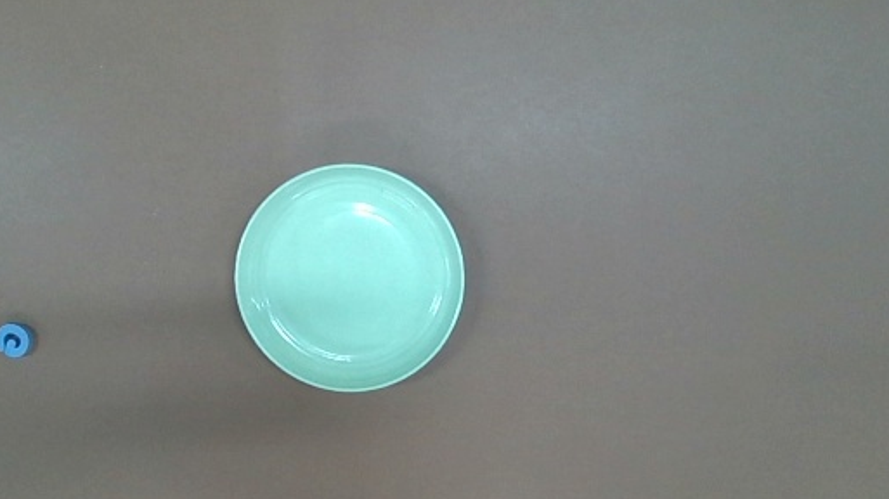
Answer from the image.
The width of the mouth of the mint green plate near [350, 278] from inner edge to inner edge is 18.5 cm.
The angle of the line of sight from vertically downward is 6°.
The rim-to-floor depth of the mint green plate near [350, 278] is 1.9 cm.
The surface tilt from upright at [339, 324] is 87°.
